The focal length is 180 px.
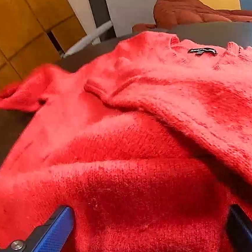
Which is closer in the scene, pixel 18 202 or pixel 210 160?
pixel 210 160

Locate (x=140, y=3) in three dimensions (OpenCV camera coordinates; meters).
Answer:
(0.061, -0.720, 0.875)

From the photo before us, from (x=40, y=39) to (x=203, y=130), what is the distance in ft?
4.678

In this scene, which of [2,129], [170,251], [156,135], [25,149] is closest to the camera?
[170,251]

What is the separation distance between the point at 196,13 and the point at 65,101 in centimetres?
56.8

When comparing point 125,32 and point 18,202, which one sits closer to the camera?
point 18,202

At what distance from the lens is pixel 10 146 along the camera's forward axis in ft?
1.104

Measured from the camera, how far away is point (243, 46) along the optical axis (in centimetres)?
23.4

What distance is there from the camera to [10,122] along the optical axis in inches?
18.03

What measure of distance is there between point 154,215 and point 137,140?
46 millimetres

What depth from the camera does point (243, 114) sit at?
0.312ft

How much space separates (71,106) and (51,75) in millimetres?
157

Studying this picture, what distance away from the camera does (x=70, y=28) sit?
4.462 ft

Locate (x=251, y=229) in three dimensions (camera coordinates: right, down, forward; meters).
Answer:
(0.062, 0.050, 0.063)

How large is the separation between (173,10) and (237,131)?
69.4 centimetres

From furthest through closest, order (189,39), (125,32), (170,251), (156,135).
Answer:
1. (125,32)
2. (189,39)
3. (156,135)
4. (170,251)

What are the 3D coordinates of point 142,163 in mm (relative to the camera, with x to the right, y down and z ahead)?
(10, 21, 100)

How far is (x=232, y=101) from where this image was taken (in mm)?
103

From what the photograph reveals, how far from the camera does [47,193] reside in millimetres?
114

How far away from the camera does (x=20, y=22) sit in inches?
38.30

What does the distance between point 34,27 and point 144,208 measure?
4.765 ft

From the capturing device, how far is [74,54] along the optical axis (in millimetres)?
630

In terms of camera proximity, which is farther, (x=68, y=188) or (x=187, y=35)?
(x=187, y=35)
